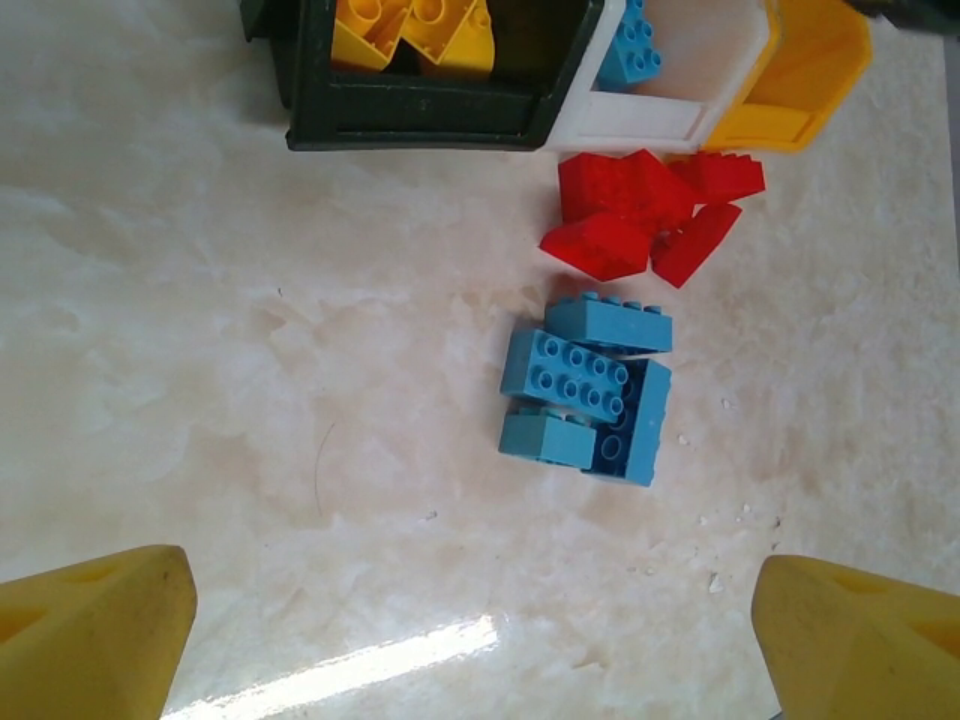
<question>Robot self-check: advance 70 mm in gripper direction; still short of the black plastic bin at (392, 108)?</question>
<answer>yes</answer>
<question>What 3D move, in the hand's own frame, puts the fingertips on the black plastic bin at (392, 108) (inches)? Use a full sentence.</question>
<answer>In the end effector's own frame, reaching the black plastic bin at (392, 108) takes a move of 1.2 in to the left, 2.4 in up and 6.8 in forward.</answer>
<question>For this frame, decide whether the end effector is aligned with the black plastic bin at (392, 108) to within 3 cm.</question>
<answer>no</answer>
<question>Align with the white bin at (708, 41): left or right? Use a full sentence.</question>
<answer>The white bin at (708, 41) lies to the gripper's right.</answer>
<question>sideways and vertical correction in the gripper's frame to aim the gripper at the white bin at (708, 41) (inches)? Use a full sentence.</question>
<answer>In gripper coordinates, pointing the fingers straight at the white bin at (708, 41) calls for a shift of 4.9 in to the right and 3.6 in up.</answer>
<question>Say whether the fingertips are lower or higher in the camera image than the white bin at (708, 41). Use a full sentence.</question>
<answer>The fingertips are lower in the camera image.</answer>
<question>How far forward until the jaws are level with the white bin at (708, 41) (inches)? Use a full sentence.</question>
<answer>Counting only the direction the gripper points, the white bin at (708, 41) is ahead of the jaw tips by 11.4 in.</answer>
